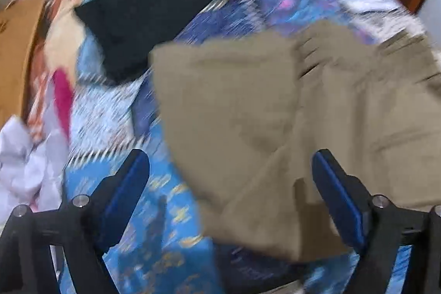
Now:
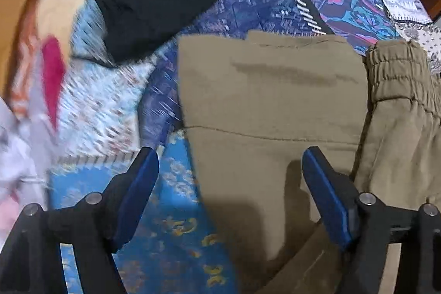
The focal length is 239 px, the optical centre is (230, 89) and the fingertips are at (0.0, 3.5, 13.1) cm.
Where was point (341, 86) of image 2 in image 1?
[275, 71]
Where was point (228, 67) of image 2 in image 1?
[189, 69]
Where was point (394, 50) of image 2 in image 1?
[314, 30]
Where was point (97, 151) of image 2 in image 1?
[101, 147]
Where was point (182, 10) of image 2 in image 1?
[161, 35]
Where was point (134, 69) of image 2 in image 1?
[129, 85]
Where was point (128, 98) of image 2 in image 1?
[124, 105]
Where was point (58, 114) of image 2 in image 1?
[70, 128]
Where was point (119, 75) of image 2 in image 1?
[118, 91]
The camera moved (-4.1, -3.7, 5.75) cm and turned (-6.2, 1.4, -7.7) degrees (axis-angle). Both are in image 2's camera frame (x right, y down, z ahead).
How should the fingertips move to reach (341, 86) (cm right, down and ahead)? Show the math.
In image 1: (275, 71)
Lens distortion: too large to triangulate
Estimated depth ≈ 14.9 cm
Right of the camera ≈ 7.5 cm
Down from the camera ≈ -0.2 cm
Offset = (right, down, depth) - fingertips = (7.5, -0.2, 14.9) - (0.0, 3.5, 13.1) = (7.5, -3.7, 1.8) cm
If I closed now, would that point be between the fingertips? no
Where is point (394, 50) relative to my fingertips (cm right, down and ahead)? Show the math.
In image 1: (314, 30)
Lens distortion: too large to triangulate
Estimated depth ≈ 14.4 cm
Right of the camera ≈ 12.1 cm
Down from the camera ≈ -2.9 cm
Offset = (right, down, depth) - fingertips = (12.1, -2.9, 14.4) - (0.0, 3.5, 13.1) = (12.1, -6.4, 1.3) cm
If I closed now, would that point be between the fingertips? no
